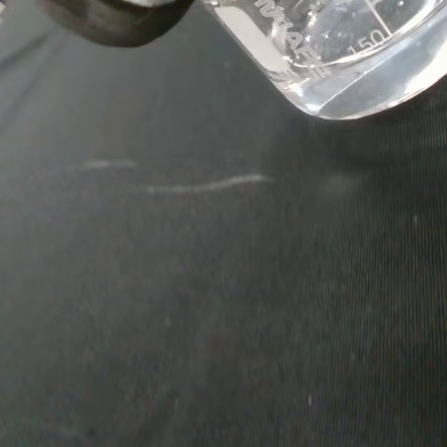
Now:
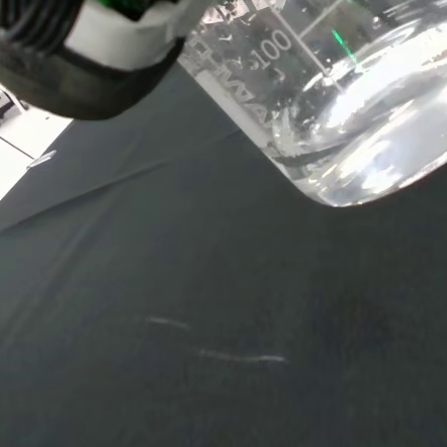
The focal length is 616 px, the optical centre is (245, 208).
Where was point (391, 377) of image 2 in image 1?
[434, 165]
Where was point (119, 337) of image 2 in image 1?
[51, 193]
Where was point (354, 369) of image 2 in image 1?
[370, 166]
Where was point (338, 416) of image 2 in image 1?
[348, 236]
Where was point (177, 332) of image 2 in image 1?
[120, 172]
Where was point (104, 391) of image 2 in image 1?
[30, 260]
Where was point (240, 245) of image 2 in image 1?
[199, 52]
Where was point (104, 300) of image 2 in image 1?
[37, 156]
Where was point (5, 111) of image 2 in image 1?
out of view
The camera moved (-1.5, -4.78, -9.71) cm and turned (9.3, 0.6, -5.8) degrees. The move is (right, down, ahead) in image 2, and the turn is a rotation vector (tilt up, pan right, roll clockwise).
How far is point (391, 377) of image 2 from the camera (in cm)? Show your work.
Match in image 1: (434, 165)
Lens distortion: small
Corrected for the turn = (434, 165) rotated by (-9.3, -0.6, 5.8) degrees = (426, 284)
Shift in y = 284 - 377 = -93 px
Pixels from centre = 284 - 208 = 76 px
Depth = (focal length · move down - pixels from centre · move ahead) / shift = (616 · (-4.78) - 76 · (-9.71)) / (-93) = (-2944.48 - (-737.96)) / (-93) = -2206.52 / (-93) = 23.7 cm
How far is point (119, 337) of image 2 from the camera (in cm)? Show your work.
Match in image 1: (51, 193)
Lens distortion: small
Corrected for the turn = (51, 193) rotated by (-9.3, -0.6, 5.8) degrees = (40, 273)
Shift in x = 40 - 119 = -79 px
Pixels from centre = 40 - 245 = -205 px
Depth = (focal length · move right - pixels from centre · move ahead) / shift = (616 · (-1.5) - (-205) · (-9.71)) / (-79) = (-924 - 1990.55) / (-79) = -2914.55 / (-79) = 36.9 cm
